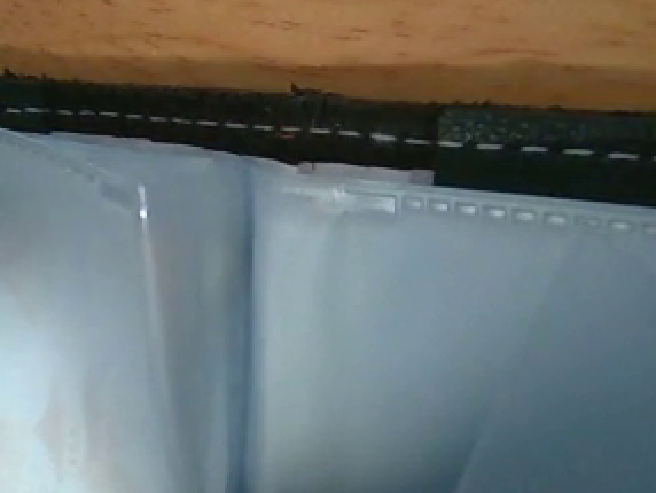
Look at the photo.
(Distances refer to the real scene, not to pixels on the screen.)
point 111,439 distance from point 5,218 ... 2.5 centimetres
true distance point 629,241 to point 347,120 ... 2.5 centimetres
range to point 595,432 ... 7.1 centimetres
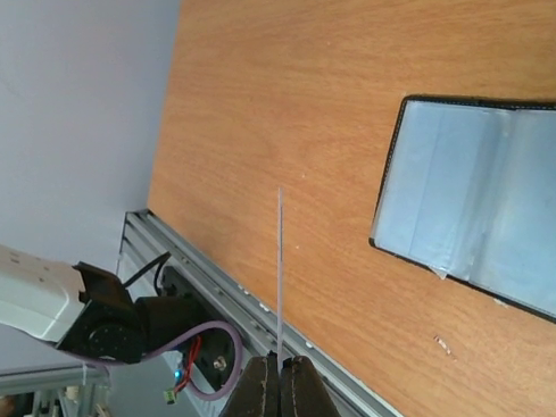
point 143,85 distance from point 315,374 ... 71.1 centimetres
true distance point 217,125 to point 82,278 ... 22.5 centimetres
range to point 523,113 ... 22.9 centimetres
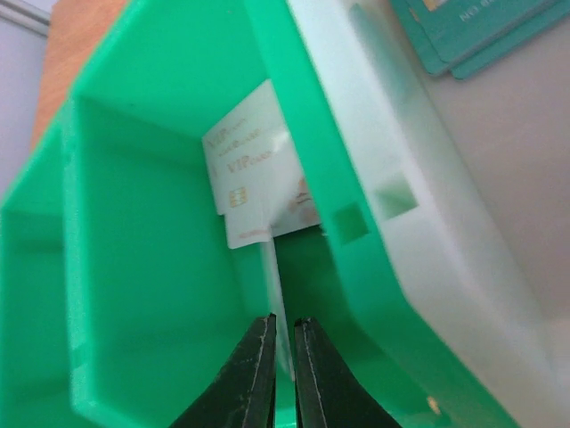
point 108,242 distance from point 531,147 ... 15.8 centimetres
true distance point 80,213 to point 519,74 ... 16.9 centimetres
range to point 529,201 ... 11.2 centimetres
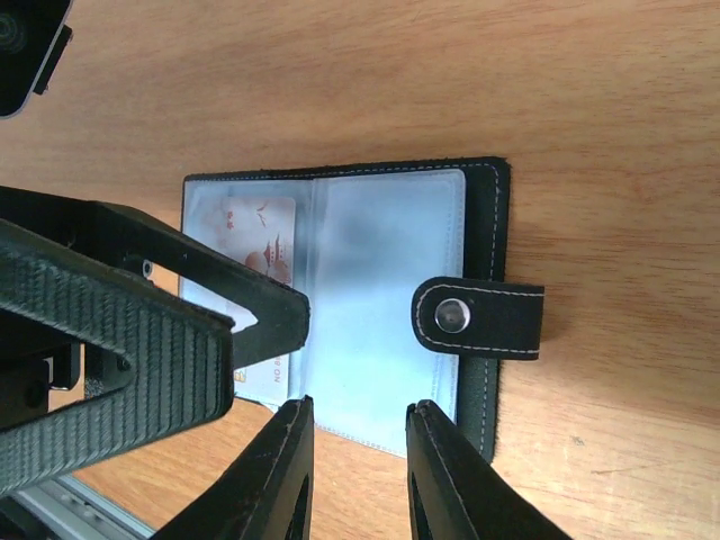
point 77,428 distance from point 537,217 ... 13.0 centimetres
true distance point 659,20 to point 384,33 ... 8.8 centimetres
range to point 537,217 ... 14.0 centimetres
